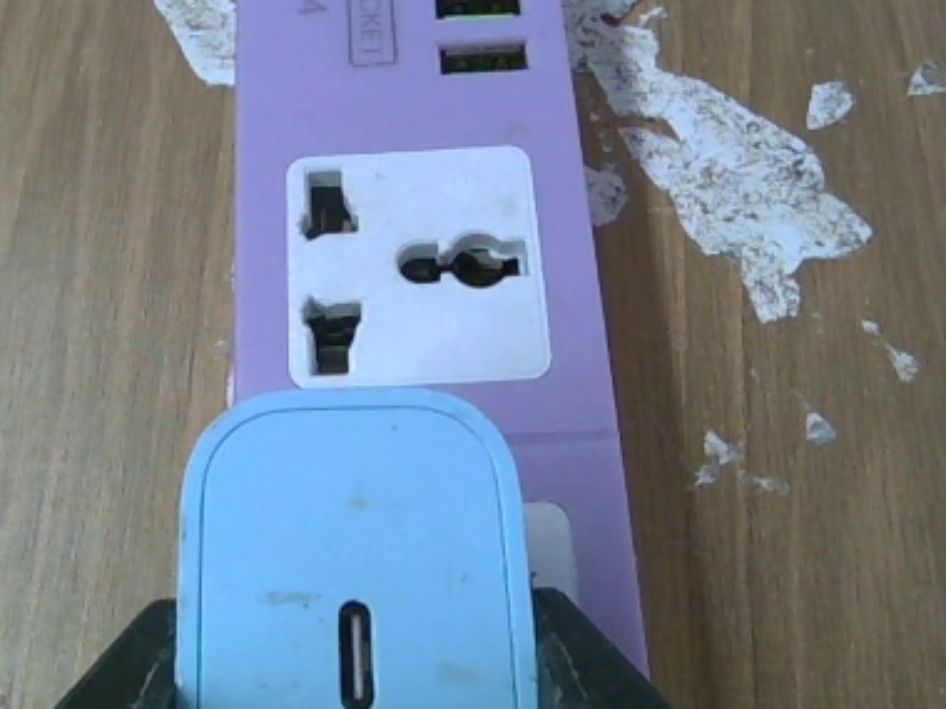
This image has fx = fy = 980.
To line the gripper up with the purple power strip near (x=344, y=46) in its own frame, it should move 2 mm to the left and 45 mm up.
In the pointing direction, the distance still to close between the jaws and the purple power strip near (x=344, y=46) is 73 mm.
